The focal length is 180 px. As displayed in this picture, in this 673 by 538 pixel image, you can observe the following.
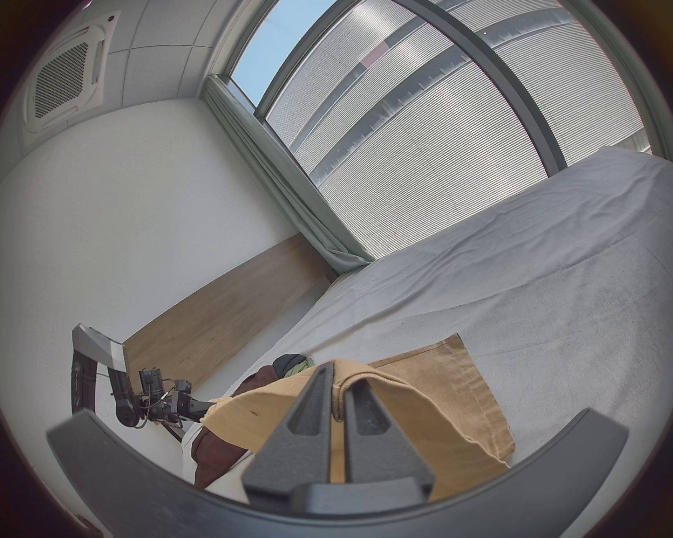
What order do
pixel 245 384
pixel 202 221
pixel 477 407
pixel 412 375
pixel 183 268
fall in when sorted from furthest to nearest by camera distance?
pixel 202 221 > pixel 183 268 > pixel 245 384 > pixel 412 375 > pixel 477 407

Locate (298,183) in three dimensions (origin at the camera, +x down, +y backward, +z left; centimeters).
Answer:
(-60.8, -118.8, 26.0)

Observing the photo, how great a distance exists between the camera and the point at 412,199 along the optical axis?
1.006 meters

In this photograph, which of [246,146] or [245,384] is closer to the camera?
[245,384]

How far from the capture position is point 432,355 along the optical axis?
0.943 feet

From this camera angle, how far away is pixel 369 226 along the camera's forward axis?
1224mm

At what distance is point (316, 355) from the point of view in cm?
56.2

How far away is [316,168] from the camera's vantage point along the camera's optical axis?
1.236 m

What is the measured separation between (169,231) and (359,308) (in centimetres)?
113.8

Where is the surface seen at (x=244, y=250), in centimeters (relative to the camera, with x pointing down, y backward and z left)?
(-12.4, -110.6, 59.3)

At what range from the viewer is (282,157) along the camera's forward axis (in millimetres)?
1147

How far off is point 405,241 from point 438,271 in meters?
0.637

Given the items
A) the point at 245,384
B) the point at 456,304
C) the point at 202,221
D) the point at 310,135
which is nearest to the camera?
the point at 456,304

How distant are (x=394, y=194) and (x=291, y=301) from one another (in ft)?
3.091

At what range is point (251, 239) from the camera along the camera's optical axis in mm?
1161

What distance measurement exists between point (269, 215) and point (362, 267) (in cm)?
80.0

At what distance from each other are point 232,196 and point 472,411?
1.543m

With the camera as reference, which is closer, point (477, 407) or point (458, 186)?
point (477, 407)

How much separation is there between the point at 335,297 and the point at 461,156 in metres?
1.060

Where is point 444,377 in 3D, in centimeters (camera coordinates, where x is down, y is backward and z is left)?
(16.9, -23.5, -17.4)

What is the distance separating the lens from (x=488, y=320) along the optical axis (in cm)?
26.6

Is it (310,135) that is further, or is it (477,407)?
(310,135)

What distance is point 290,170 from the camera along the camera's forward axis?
3.834 feet
